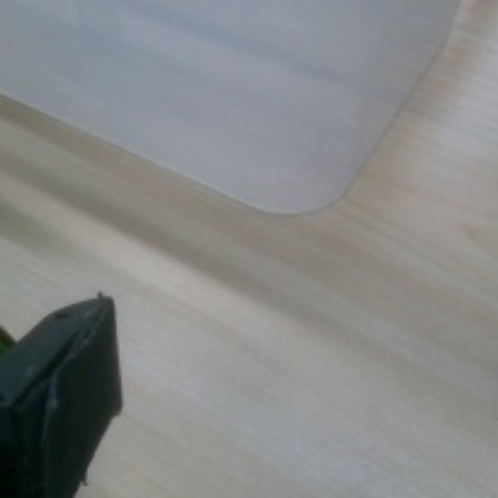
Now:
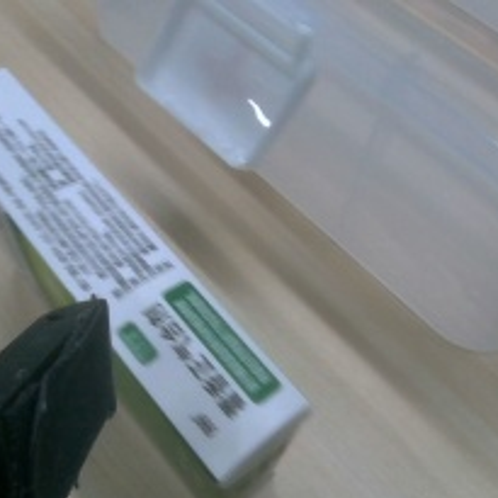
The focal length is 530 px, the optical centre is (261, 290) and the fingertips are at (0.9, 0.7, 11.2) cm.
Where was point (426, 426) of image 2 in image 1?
[255, 306]
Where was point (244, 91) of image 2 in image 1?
out of view
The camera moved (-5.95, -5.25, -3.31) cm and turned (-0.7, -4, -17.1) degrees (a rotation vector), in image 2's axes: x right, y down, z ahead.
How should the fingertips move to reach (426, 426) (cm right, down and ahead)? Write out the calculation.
Match in image 1: (255, 306)
Lens distortion: small
Without the rotation = (255, 306) rotated by (0.7, 4, 17.1) degrees = (288, 303)
Parallax in x = 288 - 426 = -138 px
Pixels from centre = 288 - 261 = 27 px
Depth = (focal length * move right - pixels from centre * move ahead) / parallax = (530 * (-5.95) - 27 * (-3.31)) / (-138) = (-3153.5 - (-89.37)) / (-138) = -3064.13 / (-138) = 22.2 cm
Right of the camera = (x - centre x) * depth / focal length = (426 - 261) * 22.2 / 530 = 6.9 cm
Down from the camera = (y - centre y) * depth / focal length = (426 - 290) * 22.2 / 530 = 5.7 cm
From the fingertips = (right, down, depth) - fingertips = (6.9, 5.7, 22.2) - (0.9, 0.7, 11.2) = (6.0, 5.0, 11.0) cm
Between the fingers? no
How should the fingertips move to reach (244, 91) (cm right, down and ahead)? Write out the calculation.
Match in image 1: out of view, so can't triangulate
Estimated depth ~ 20.4 cm
Right of the camera = (x - centre x) * depth / focal length = (244 - 261) * 20.4 / 530 = -0.7 cm
Down from the camera = (y - centre y) * depth / focal length = (91 - 290) * 20.4 / 530 = -7.7 cm
From the fingertips = (right, down, depth) - fingertips = (-0.7, -7.7, 20.4) - (0.9, 0.7, 11.2) = (-1.6, -8.4, 9.2) cm
Between the fingers? no
